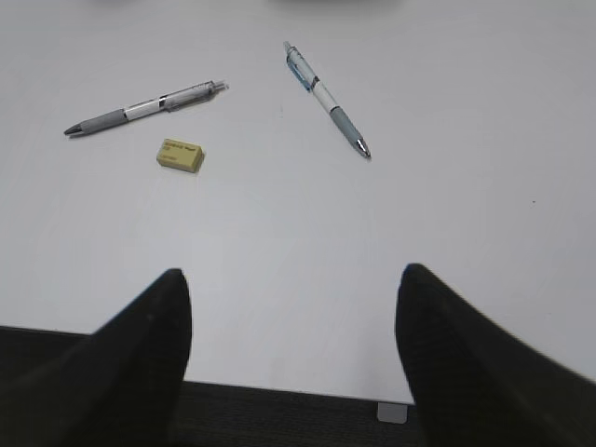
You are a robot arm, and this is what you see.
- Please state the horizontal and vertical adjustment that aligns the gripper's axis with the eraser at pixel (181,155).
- left 9.0 centimetres, down 4.7 centimetres
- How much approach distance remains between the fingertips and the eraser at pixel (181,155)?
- 26.8 centimetres
